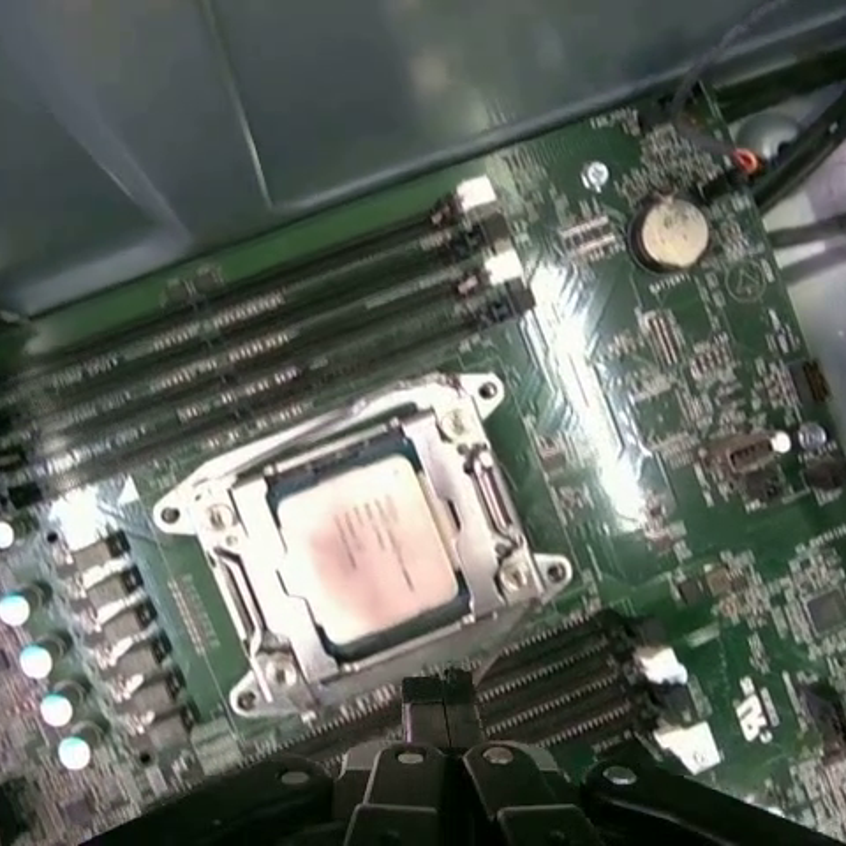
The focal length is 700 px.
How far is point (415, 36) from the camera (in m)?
0.122
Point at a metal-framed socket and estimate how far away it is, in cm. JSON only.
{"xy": [485, 492], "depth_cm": 19.4}
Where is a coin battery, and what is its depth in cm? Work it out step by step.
Position in the image: (667, 231)
Edges: (628, 233), (711, 233)
Apparent size = 711 − 628 = 83 px
Actual size ≈ 2.3 cm
Depth = focal length × actual size ÷ apparent size = 700 × 2.3 ÷ 83 = 19.4 cm
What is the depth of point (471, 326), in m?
0.193
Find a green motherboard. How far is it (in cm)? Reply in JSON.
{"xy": [684, 406], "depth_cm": 20.5}
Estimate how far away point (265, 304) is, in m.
0.191
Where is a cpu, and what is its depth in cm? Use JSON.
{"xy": [369, 538], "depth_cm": 18.8}
